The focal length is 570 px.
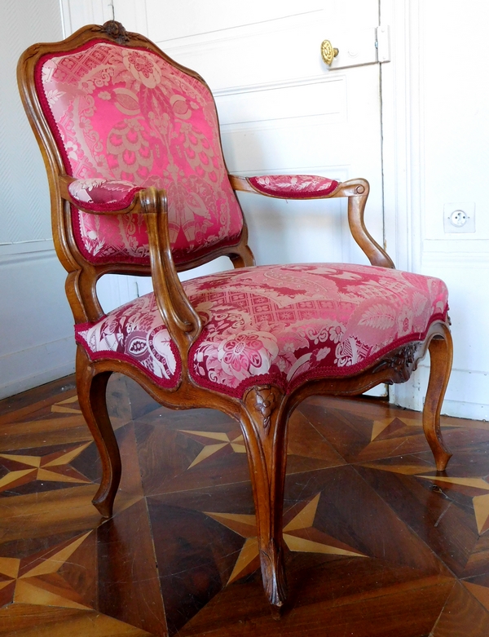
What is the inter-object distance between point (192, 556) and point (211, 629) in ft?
0.64

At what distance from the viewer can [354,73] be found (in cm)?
164

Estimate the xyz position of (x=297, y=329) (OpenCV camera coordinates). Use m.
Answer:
(0.08, 0.02, 0.86)

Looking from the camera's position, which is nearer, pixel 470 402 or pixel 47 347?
pixel 470 402

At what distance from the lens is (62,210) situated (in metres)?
1.11

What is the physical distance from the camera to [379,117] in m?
1.63

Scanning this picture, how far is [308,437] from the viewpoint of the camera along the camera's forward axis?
1.58m

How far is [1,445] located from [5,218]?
86 centimetres

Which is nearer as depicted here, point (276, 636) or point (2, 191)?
point (276, 636)

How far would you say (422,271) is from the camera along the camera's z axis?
5.38 feet

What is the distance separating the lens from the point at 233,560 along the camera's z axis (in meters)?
1.06

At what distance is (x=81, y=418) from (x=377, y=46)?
1403mm

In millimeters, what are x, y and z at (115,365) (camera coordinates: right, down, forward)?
(-239, 87, 1055)

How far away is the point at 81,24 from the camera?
2150 mm

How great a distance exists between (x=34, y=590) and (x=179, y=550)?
10.5 inches

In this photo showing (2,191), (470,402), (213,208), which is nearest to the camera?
(213,208)

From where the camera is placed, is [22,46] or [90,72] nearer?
[90,72]

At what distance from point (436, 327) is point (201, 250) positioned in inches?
21.8

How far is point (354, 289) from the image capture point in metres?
1.00

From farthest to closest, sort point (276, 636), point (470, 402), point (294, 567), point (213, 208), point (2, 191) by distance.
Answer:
point (2, 191) > point (470, 402) > point (213, 208) > point (294, 567) > point (276, 636)

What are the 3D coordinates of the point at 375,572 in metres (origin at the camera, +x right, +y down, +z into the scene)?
(0.23, 0.45, 1.00)

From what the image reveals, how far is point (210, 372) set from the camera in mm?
865

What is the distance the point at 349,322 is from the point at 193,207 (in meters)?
0.53
